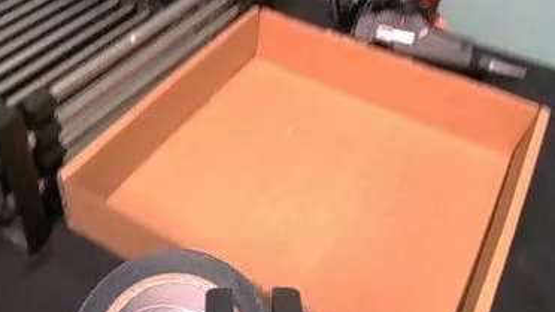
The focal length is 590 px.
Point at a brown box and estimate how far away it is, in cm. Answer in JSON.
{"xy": [355, 176], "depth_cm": 34.8}
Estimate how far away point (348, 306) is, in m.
0.28
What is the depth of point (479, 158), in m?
0.36
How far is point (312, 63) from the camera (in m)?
0.41
